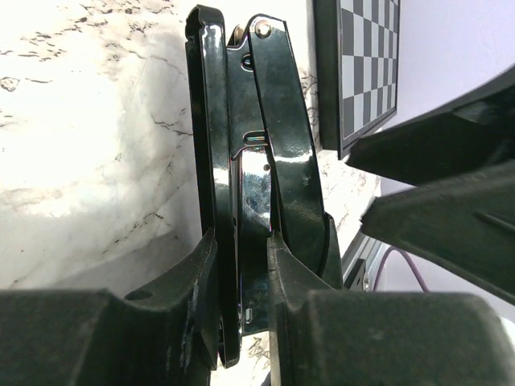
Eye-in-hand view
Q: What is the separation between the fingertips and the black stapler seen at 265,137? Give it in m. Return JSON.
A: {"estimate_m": 0.051}
